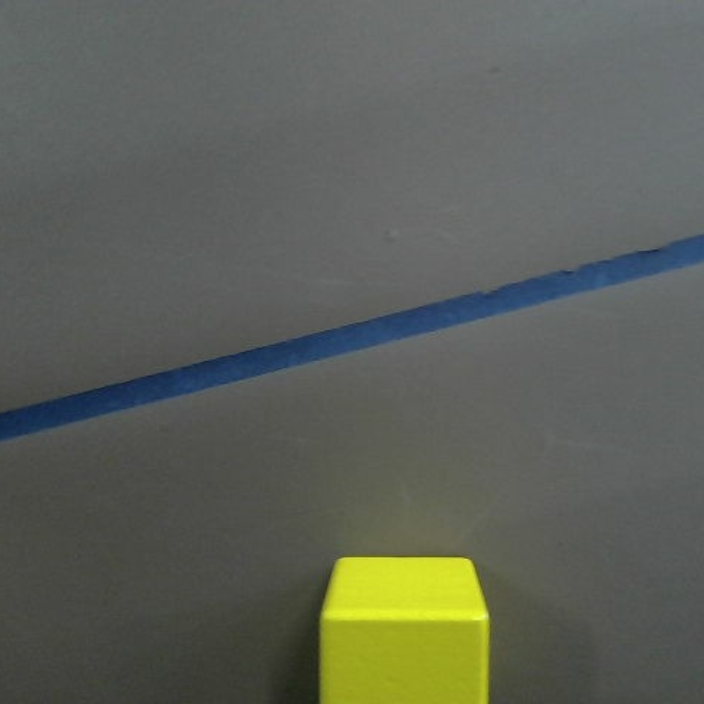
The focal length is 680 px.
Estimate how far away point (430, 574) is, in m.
0.239
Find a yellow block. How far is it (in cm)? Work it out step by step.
Location: (405, 619)
Endpoints: (321, 630), (489, 630)
Apparent span = 489 - 321 = 168 px
Physical span ≈ 5.0 cm
Depth = focal length · physical span / apparent span = 680 · 5.0 / 168 = 20.2 cm
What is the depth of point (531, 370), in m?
0.254
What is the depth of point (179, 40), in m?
0.247
